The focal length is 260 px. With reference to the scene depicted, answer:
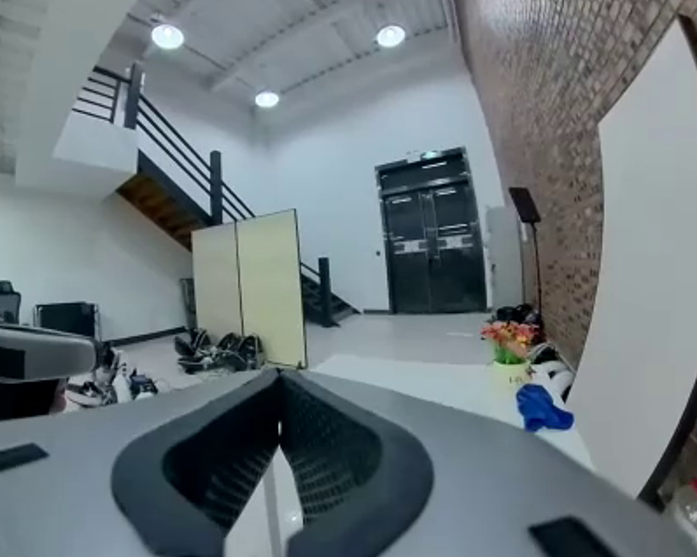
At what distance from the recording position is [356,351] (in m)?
3.656

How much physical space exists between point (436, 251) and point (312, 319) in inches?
112.62

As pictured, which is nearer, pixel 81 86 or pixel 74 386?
pixel 81 86

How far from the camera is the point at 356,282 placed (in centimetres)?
603.7

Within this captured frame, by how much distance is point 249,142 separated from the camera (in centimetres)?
596.1

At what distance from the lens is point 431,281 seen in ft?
18.255

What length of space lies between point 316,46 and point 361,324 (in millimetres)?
6047

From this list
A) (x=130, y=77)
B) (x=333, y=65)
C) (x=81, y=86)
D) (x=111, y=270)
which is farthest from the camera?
(x=333, y=65)

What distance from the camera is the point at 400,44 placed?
4.931 meters

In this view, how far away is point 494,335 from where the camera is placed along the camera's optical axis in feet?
2.594

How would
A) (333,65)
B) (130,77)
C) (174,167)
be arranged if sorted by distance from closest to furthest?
(130,77)
(174,167)
(333,65)

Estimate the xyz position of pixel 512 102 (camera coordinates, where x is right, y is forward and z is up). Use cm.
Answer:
(214.5, 272.1, 204.3)

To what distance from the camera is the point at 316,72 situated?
5.453 m

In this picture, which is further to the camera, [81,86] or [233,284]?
[233,284]

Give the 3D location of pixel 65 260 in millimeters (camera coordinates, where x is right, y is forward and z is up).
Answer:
(-4054, 2457, 129)

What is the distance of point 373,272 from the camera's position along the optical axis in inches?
232.14

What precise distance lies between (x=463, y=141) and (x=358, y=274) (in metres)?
3.595

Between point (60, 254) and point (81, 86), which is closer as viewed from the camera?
point (81, 86)

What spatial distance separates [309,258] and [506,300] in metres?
4.182

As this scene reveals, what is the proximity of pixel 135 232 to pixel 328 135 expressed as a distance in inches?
191.12

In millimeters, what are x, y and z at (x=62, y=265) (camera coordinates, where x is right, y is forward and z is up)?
(-4063, 2407, 44)

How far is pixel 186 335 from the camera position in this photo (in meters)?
4.267

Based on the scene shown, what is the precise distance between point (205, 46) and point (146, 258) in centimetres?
462.8
